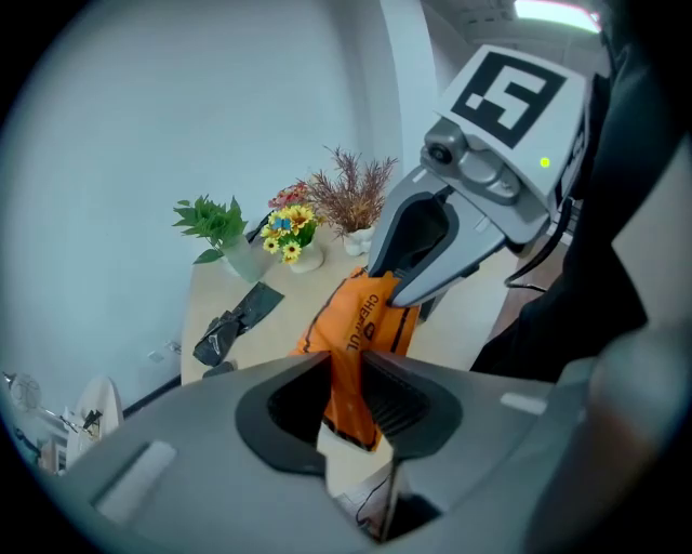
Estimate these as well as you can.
How far do you reckon the point at <429, 265> is from the point at <456, 224> in centimetres? -> That's roughly 3.3 cm.
What's the difference between how far the point at <319, 165> is and how far the point at <252, 354> is from the camera in centimetres? -> It's 54.4 cm deeper.
In this picture, how far from the camera is the point at <456, 224> in centimetres? -> Around 9.3 cm.
Is the point at <289, 158> or is the point at <462, 335> the farther one from the camera? -> The point at <289, 158> lies farther out.
